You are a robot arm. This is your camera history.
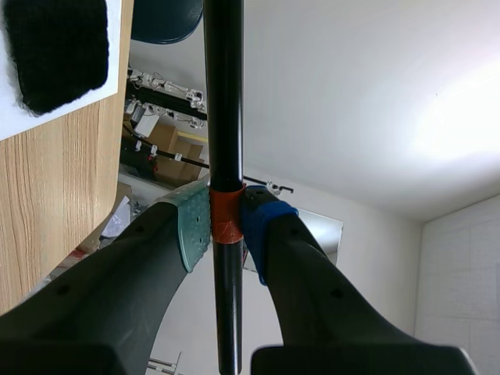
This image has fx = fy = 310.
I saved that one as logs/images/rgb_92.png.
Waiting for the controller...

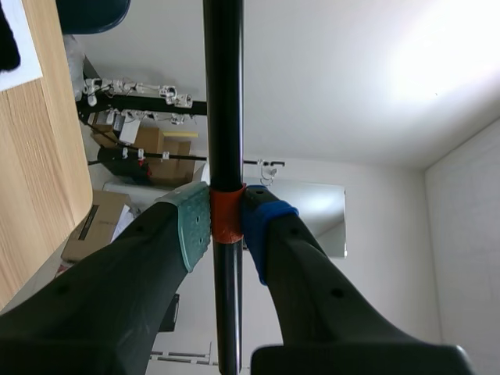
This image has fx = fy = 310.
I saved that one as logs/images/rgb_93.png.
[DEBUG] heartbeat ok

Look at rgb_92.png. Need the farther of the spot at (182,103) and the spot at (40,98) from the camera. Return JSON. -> {"answer": "spot at (182,103)"}
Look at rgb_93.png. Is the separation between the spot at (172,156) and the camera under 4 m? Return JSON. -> {"answer": true}
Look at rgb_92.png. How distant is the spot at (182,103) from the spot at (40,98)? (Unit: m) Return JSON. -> {"answer_m": 1.64}
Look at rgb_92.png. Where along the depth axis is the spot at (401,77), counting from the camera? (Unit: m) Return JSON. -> {"answer_m": 1.35}
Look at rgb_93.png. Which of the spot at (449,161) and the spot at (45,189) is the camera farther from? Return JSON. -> {"answer": "spot at (449,161)"}
